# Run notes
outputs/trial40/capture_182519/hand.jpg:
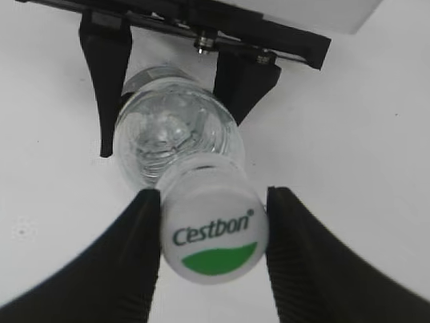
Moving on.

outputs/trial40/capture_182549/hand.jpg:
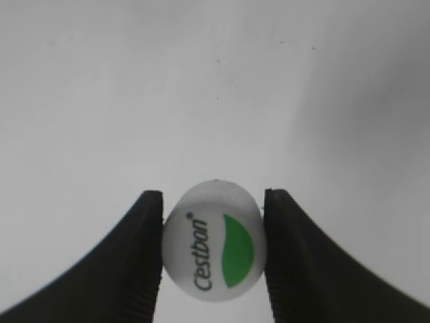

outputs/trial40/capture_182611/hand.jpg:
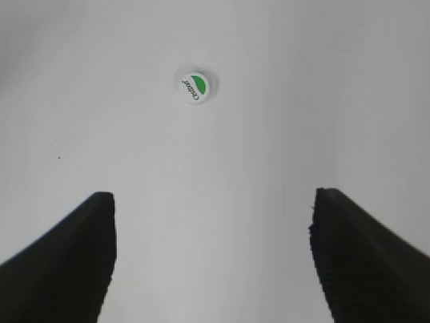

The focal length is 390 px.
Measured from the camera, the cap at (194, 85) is 36.9 centimeters away.
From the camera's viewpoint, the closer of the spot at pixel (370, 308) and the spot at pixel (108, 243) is the spot at pixel (370, 308).
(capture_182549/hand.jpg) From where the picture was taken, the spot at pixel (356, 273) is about 7.7 centimeters away.
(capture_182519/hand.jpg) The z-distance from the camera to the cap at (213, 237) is 10.6 centimeters.
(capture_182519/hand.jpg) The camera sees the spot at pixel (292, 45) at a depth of 21.1 centimeters.
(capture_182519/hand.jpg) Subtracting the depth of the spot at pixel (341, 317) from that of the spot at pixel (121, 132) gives 10.6 centimeters.
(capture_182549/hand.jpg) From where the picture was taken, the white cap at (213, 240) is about 10.5 centimeters away.
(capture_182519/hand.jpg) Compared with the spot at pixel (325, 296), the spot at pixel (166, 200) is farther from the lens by 4.0 centimeters.
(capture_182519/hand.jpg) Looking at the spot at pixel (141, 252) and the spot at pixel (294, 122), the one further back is the spot at pixel (294, 122).
